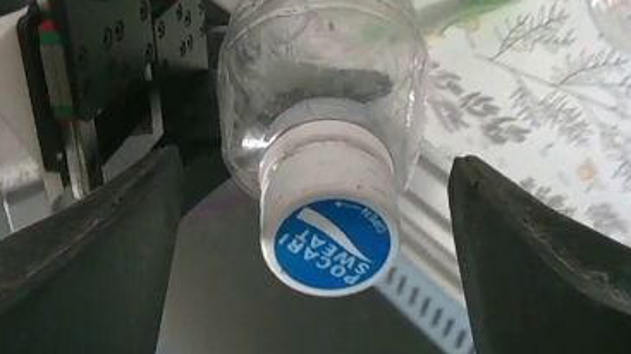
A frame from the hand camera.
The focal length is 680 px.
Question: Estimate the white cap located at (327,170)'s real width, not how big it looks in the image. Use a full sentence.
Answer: From the image, the width of the white cap located at (327,170) is estimated at 0.028 metres.

